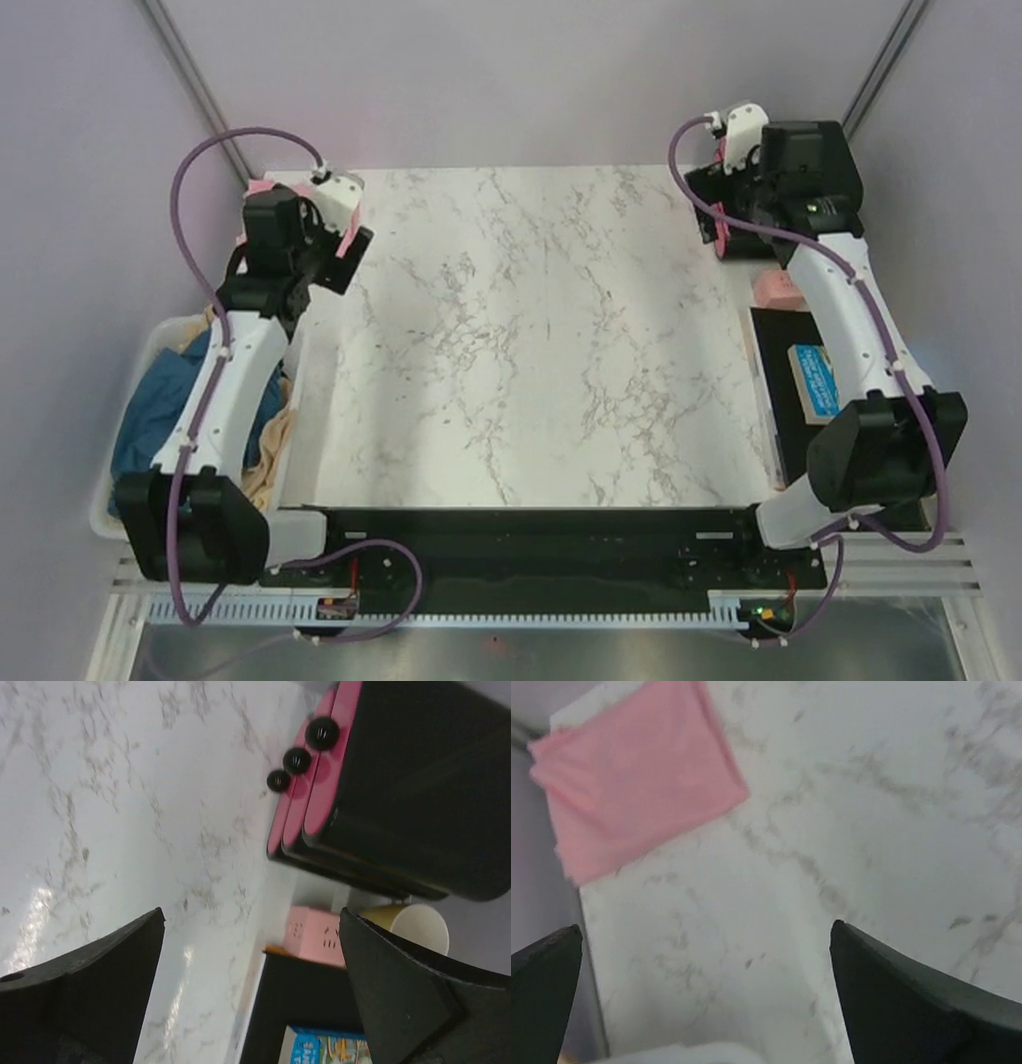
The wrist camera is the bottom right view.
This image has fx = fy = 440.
[INFO] the pale pink t-shirt located at (641,774) left/right of gripper: left
[INFO] claw tip to the white bin located at (691,1057) distance: 180 millimeters
[INFO] the pale pink t-shirt located at (641,774) forward offset from the fingertips along the tool axis: 287 millimeters
